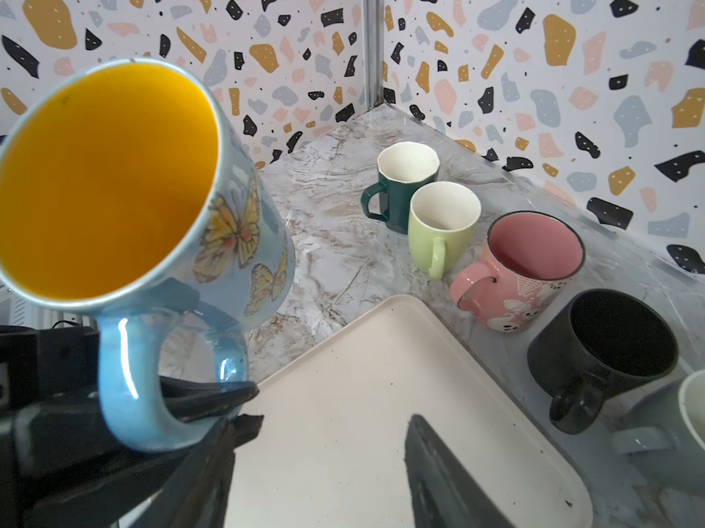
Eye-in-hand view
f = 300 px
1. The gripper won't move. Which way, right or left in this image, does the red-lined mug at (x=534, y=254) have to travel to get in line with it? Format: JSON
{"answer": "left"}
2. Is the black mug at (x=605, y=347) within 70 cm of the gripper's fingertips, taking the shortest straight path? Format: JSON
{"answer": true}
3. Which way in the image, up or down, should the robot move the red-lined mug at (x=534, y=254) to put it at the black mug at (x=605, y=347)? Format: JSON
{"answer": "down"}
